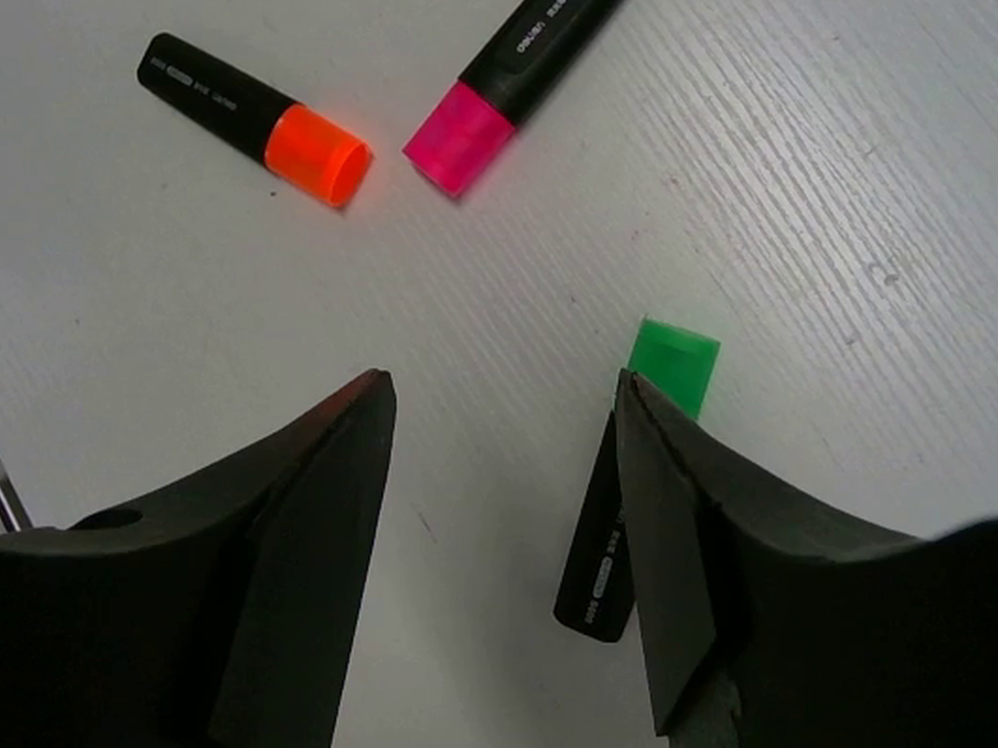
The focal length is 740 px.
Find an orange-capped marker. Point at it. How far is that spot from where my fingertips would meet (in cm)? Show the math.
Where the fingertips would meet: at (503, 390), depth ≈ 14.9 cm
Orange-capped marker: at (318, 156), depth ≈ 26.2 cm
Ahead = object depth - fingertip depth = 26.2 - 14.9 = 11.3 cm
Right of the fingertips ≈ -7.1 cm
Down from the fingertips ≈ -7.1 cm
Total distance = sqrt(ahead^2 + right^2 + down^2) = sqrt(11.3^2 + (-7.1)^2 + (-7.1)^2) = 15.1 cm
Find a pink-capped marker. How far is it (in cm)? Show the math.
Pixel: (553, 25)
Edges: (498, 31), (556, 78)
Span in pixels = sqrt((556 - 498)^2 + (78 - 31)^2) = 75 px
Physical span ≈ 2.5 cm
Distance from the camera = focal length * physical span / span in pixels = 740 * 2.5 / 75 = 24.7 cm
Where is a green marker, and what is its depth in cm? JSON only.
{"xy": [673, 358], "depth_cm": 23.3}
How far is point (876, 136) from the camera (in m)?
0.232
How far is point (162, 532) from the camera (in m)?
0.069
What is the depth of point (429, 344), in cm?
26.8
